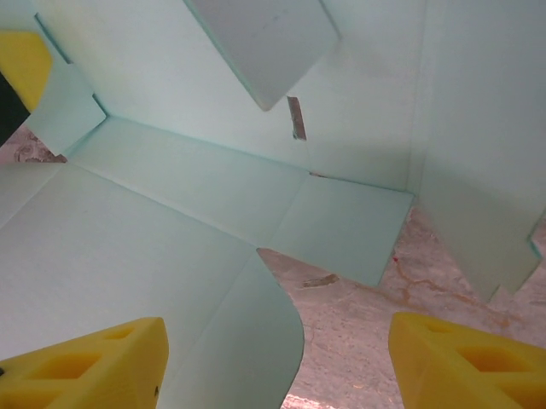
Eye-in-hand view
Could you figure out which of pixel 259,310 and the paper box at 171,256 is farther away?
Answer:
paper box at 171,256
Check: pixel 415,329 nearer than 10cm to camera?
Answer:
yes
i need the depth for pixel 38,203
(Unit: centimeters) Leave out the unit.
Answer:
17.5
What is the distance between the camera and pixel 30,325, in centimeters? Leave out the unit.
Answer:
13.4
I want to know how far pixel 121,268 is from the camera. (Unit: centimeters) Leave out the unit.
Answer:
14.0
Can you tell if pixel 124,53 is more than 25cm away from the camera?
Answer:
no
